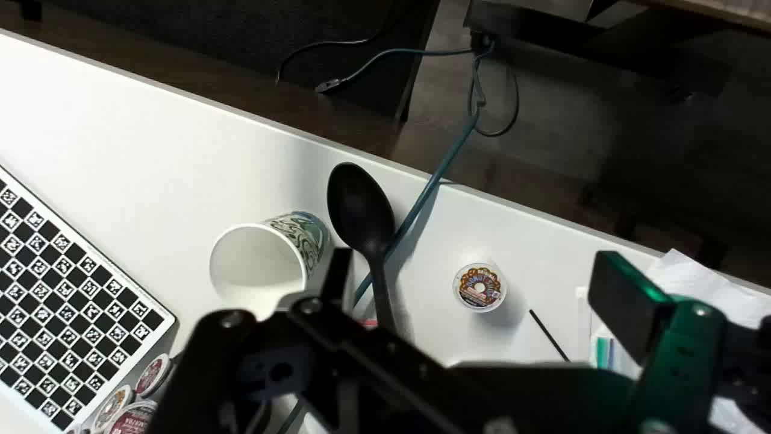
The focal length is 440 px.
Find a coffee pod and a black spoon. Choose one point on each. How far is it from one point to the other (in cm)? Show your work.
Coffee pod: at (480, 288), depth ≈ 41.7 cm
Black spoon: at (361, 211), depth ≈ 41.7 cm
Difference in the image plane ≈ 13.4 cm
Depth difference = 41.7 − 41.7 = 0.0 cm
Straight-line distance = √(difference in the image plane² + depth difference²) = √(13.4² + 0.0²) = 13.4 cm
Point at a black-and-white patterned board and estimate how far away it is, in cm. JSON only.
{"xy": [73, 313], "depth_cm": 54.9}
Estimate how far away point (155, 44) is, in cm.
131.0
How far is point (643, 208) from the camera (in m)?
1.223
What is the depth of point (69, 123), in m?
0.503
